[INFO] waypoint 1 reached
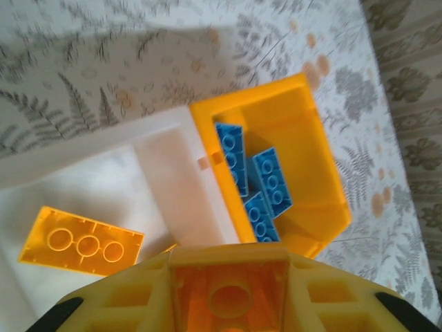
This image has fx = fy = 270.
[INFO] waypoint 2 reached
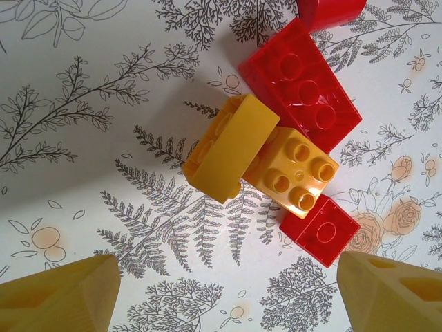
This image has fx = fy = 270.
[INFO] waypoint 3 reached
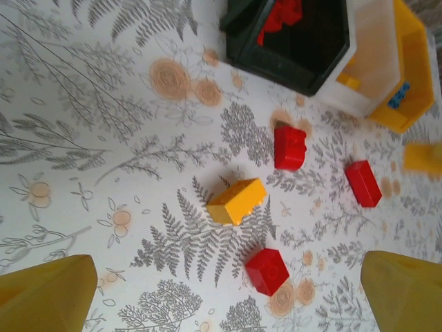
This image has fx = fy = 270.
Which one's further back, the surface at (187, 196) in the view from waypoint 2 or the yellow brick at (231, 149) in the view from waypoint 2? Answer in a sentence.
The surface at (187, 196) in the view from waypoint 2 is the more distant one.
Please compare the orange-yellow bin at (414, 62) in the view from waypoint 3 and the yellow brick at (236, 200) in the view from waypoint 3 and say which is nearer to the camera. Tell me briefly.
The yellow brick is closer to the camera.
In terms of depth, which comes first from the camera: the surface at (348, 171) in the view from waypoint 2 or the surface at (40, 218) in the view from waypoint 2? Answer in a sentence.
The surface at (40, 218) in the view from waypoint 2 is closest.
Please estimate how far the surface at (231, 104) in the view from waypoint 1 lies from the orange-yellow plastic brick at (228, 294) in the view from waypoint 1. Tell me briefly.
Roughly 119 millimeters.
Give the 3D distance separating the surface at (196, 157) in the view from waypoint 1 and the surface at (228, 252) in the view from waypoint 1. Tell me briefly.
roughly 84 millimeters
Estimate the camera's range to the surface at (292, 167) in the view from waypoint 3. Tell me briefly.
The depth is 310 millimeters.
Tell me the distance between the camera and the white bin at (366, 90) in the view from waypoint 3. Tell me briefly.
Roughly 383 millimeters.
